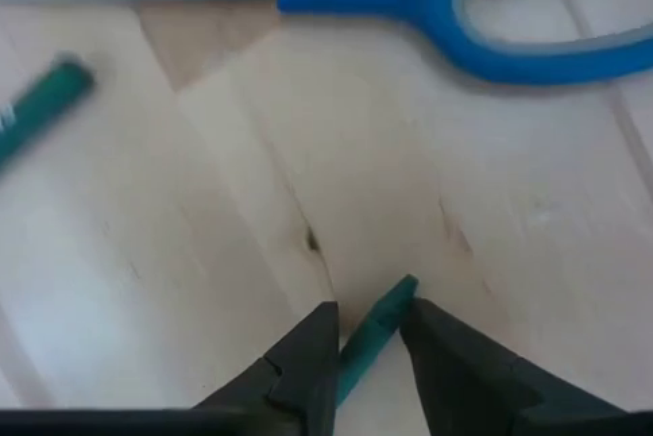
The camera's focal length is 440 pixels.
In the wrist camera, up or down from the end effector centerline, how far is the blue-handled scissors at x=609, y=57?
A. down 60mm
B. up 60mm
B
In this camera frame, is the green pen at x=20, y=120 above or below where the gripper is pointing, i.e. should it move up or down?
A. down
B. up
B
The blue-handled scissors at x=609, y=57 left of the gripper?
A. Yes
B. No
B
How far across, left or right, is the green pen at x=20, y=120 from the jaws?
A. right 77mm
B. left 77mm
B
